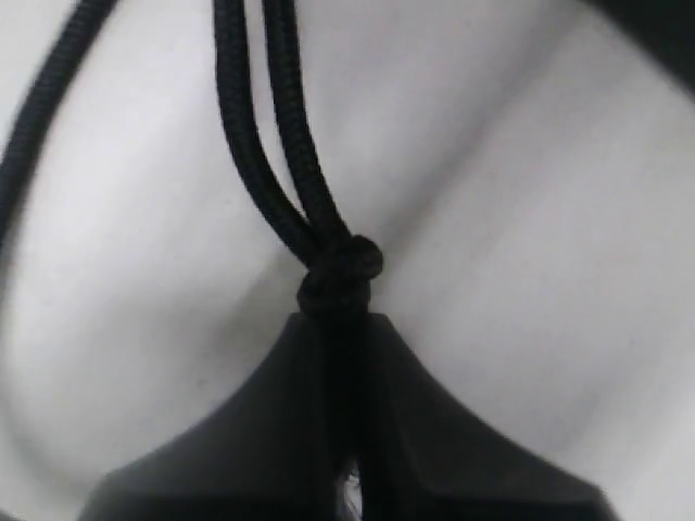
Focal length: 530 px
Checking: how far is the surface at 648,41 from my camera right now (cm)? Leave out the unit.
15.2
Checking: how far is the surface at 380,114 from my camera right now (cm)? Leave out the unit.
15.3
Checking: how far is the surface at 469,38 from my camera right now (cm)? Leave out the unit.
15.4
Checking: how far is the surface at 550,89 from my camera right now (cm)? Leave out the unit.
15.7
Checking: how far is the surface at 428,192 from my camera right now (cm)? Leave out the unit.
15.6
